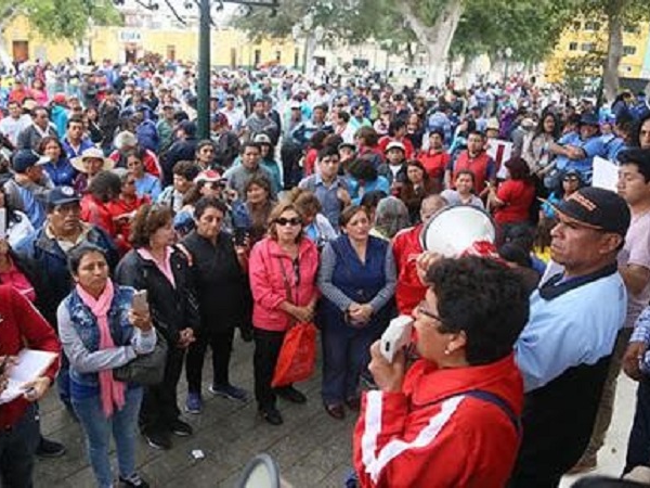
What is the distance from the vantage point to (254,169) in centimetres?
692

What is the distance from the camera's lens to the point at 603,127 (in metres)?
10.7

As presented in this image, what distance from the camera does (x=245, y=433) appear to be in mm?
4514

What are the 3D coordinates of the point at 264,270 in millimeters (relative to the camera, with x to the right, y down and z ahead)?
(-428, 189, 4446)

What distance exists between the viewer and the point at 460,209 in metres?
3.17

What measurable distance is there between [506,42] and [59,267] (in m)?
31.3

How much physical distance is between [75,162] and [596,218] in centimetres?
554

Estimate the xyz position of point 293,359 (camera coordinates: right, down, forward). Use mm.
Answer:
(-230, 827, 4494)

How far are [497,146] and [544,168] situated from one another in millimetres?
1470

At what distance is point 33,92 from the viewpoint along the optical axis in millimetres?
15619

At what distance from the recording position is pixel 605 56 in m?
17.6

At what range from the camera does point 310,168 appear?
868 centimetres

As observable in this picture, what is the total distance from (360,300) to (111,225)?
2206 mm

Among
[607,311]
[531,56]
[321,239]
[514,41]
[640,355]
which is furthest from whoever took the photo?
[531,56]

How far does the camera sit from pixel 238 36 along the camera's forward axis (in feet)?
205

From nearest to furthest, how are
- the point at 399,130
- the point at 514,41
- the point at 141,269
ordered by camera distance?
the point at 141,269
the point at 399,130
the point at 514,41

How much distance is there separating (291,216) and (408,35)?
38.4 metres

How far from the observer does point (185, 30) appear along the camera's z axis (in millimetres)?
59893

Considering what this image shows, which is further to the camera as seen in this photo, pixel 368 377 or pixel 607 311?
pixel 368 377

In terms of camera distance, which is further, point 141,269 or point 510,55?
point 510,55

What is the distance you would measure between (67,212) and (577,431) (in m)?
3.46

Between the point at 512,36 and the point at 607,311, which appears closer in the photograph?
the point at 607,311

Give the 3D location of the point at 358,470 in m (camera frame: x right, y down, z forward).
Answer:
(0.11, 0.76, 2.11)
